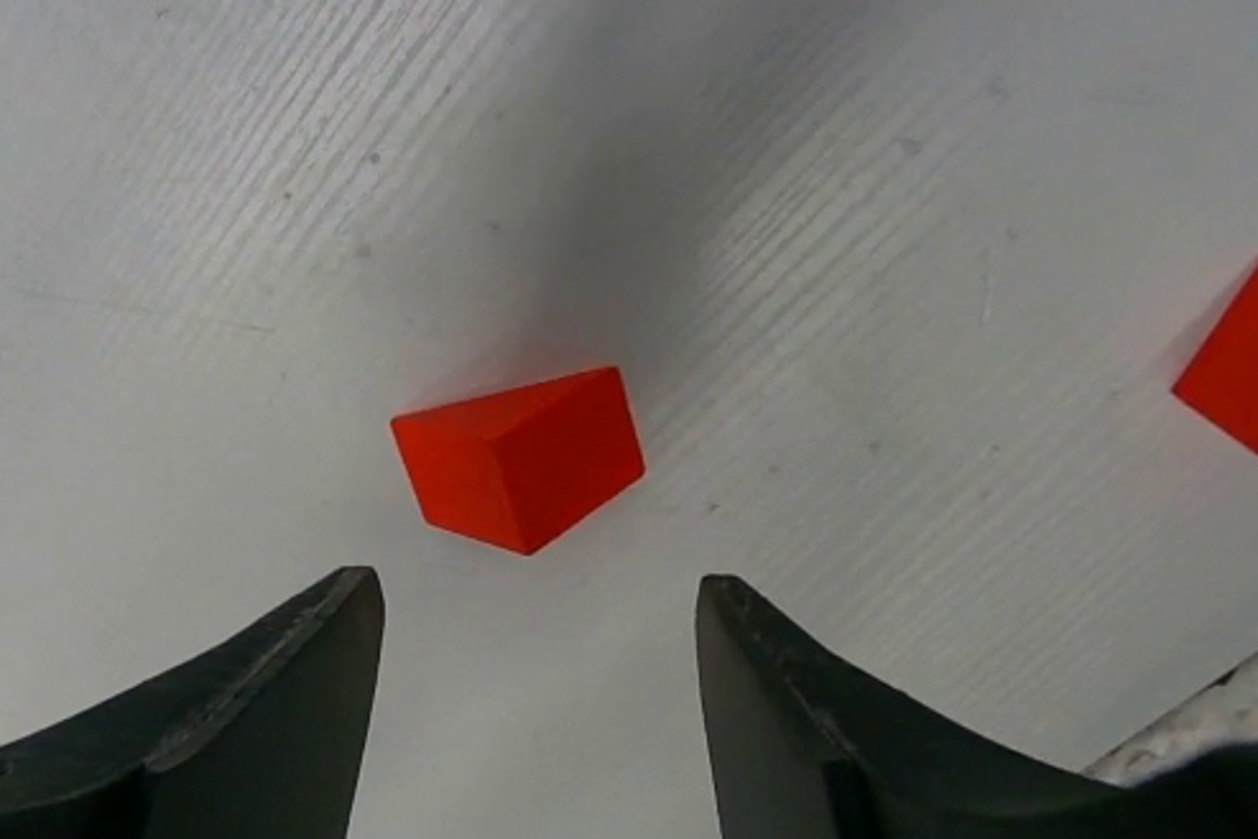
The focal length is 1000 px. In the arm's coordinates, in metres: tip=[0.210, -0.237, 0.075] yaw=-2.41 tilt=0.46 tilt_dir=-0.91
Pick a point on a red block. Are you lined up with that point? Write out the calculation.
Red block: pixel (514, 465)
Spot straight below the gripper: (539, 481)
Offset right in the picture: about -0.004 m
Offset up in the picture: about 0.004 m
Picture right, in the arm's axes = (cos(yaw), sin(yaw)) = (cos(-2.41), sin(-2.41)) = (-0.744, -0.668)
Picture up, in the arm's axes = (-sin(yaw), cos(yaw)) = (0.668, -0.744)
Move = offset right * picture right + offset up * picture up = -0.004 * (-0.744, -0.668) + 0.004 * (0.668, -0.744) = (0.006, 0.000) m
New position = tip + move = (0.210, -0.237) + (0.006, 0.000) = (0.216, -0.237) m
Distance to move = sqrt(0.006^2 + 0.000^2) = 0.006 m
Lined up (within 0.02 m)? 0.006 < 0.02, so yes
